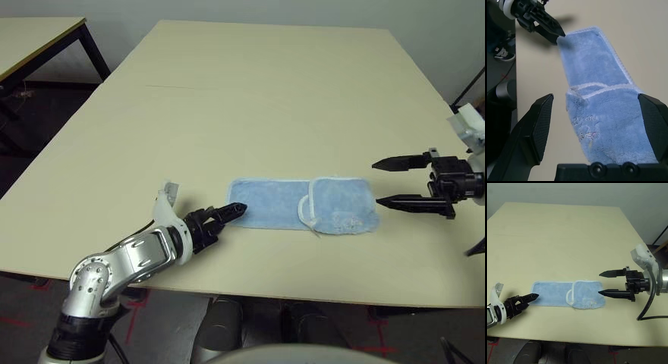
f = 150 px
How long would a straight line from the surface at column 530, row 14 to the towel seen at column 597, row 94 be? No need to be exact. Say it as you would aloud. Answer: two hundred twenty-two millimetres
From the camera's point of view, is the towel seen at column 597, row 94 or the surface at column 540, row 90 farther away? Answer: the surface at column 540, row 90
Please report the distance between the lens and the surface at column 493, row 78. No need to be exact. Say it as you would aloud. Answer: one thousand three hundred fifty-three millimetres
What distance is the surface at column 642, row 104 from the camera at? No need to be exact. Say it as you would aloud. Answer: one hundred eighteen millimetres
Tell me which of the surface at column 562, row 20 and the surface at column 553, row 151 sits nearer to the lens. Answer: the surface at column 553, row 151
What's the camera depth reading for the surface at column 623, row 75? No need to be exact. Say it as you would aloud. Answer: two hundred seventy-six millimetres
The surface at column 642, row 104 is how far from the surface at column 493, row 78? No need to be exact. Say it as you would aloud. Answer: one thousand four hundred seventy-eight millimetres
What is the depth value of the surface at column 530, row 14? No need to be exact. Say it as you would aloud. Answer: three hundred sixteen millimetres
